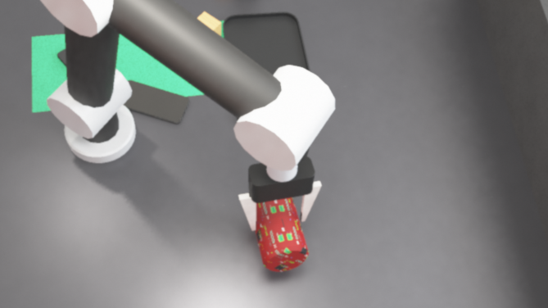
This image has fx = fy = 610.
Q: Tell me the distance from the viewpoint to the phone @ [156, 102].
A) 32cm
B) 16cm
C) 66cm
D) 135cm
A: D) 135cm
Q: Does the spot at [519, 52] lie beyond 270cm of the camera?
A) No
B) Yes
A: A) No
Q: So how far away from us is the spot at [94, 56] in this picture?
A) 169cm
B) 95cm
A: B) 95cm
Q: Is the spot at [152, 128] less than 90cm from the camera?
A) No
B) Yes
A: A) No
Q: The jar @ [280, 235] is how far from the camera?
A) 486cm
B) 232cm
C) 111cm
D) 1016cm
A: C) 111cm
